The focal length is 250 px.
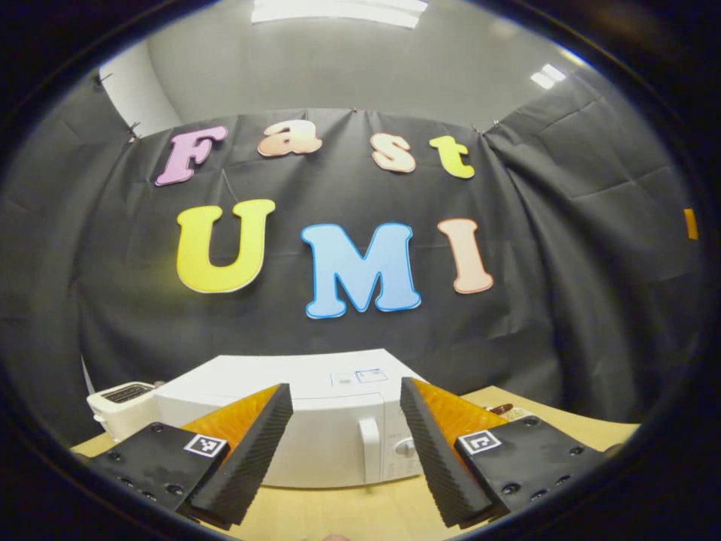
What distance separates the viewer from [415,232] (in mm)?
816

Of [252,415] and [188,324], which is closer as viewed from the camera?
[252,415]

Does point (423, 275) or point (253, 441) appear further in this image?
point (423, 275)

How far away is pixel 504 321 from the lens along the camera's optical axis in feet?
2.50

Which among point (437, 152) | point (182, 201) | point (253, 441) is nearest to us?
point (253, 441)

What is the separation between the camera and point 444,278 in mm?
781

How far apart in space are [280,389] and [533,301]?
1.02 meters

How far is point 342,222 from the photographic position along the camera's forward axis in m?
0.77

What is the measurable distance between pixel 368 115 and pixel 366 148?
323 mm

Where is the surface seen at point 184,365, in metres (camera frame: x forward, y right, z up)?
(0.523, -0.522, -0.325)

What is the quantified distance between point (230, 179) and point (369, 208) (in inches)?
20.77

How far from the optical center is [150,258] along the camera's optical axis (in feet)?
1.87

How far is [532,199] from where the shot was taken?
910mm

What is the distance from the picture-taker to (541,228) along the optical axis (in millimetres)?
855

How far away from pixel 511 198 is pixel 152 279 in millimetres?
1523

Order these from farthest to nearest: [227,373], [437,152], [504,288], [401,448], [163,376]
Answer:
[437,152], [504,288], [163,376], [227,373], [401,448]

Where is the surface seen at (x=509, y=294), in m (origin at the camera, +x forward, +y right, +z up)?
(0.804, 0.584, -0.101)

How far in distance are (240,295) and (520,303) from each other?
100.7cm

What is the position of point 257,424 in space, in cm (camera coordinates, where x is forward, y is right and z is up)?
(8.6, -4.9, -8.6)

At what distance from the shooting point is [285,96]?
1.62 meters

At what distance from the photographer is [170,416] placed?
20.2 centimetres

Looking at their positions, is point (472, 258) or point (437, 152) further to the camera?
point (437, 152)

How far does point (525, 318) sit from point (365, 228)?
0.74m
